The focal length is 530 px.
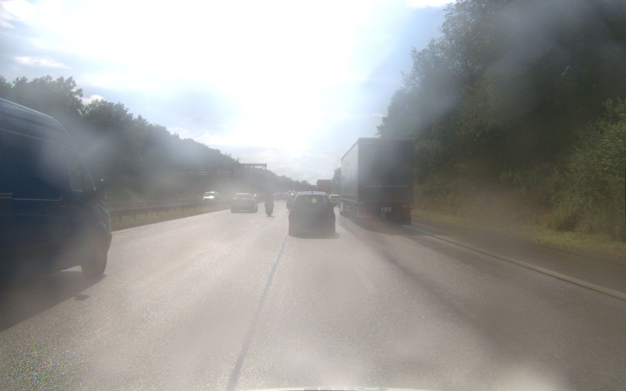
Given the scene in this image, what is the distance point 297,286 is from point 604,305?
4637 millimetres

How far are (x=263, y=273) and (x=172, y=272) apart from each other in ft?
5.73

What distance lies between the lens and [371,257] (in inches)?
509

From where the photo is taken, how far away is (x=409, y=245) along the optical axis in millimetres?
16091

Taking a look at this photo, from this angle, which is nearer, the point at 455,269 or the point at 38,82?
the point at 455,269

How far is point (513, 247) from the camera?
51.9 feet

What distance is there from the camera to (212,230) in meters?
22.1

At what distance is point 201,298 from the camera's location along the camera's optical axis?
7.69 meters

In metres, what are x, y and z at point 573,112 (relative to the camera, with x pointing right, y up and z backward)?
(14.66, 4.36, -30.30)

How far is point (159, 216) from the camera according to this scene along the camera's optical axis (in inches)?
1100

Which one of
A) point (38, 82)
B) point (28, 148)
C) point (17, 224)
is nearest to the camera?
point (17, 224)

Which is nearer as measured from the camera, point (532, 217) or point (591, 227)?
point (591, 227)

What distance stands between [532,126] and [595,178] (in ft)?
58.1

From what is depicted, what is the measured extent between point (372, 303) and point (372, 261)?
166 inches

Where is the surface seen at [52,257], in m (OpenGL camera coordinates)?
(-3.73, -0.87, -7.38)

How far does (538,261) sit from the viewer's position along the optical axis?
12.5 m

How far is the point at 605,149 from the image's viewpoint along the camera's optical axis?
64.7ft

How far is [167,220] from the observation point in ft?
93.3

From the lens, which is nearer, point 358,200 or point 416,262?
point 416,262

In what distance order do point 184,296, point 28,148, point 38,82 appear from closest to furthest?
1. point 28,148
2. point 184,296
3. point 38,82

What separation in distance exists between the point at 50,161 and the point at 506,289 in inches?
288

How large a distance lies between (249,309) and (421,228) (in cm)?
1821

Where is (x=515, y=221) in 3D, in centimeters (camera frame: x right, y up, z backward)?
(1046, -145, -2789)
